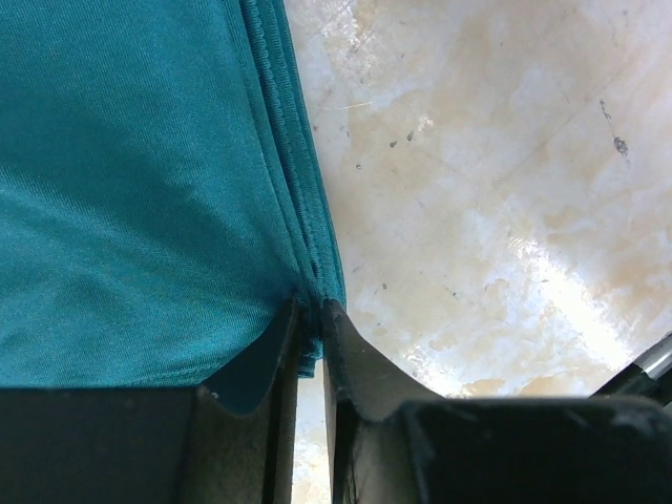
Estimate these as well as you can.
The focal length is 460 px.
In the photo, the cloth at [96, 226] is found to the left of the gripper.
